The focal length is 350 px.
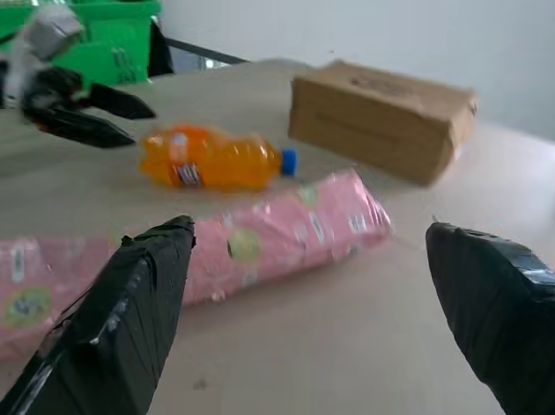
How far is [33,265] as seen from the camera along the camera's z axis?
8.49 inches

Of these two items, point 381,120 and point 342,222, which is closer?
point 342,222

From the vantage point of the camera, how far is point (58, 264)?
220mm

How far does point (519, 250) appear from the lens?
74 mm

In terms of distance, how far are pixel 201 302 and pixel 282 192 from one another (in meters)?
0.165

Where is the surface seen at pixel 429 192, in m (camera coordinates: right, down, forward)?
(0.173, -0.016, 0.397)

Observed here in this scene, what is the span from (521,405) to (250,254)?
0.662 ft

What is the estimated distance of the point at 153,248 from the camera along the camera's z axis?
77 mm

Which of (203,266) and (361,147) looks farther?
(361,147)

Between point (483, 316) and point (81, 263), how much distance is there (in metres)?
0.228

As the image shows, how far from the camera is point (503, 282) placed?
67 mm

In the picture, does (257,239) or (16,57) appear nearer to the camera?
(257,239)

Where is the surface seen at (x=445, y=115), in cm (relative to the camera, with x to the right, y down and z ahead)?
(17.8, -9.7, 36.9)

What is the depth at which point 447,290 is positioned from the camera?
89 millimetres

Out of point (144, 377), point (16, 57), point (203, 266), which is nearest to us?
point (144, 377)

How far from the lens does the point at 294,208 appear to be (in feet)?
0.936

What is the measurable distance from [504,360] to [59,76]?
1.471ft

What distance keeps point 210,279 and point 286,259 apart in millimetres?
59

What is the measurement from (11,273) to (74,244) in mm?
38

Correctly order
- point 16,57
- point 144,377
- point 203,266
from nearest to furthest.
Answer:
point 144,377, point 203,266, point 16,57

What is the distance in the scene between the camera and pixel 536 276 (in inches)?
2.55

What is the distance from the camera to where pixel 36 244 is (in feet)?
0.733

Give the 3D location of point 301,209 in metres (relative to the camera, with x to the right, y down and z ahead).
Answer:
(0.020, 0.002, 0.287)
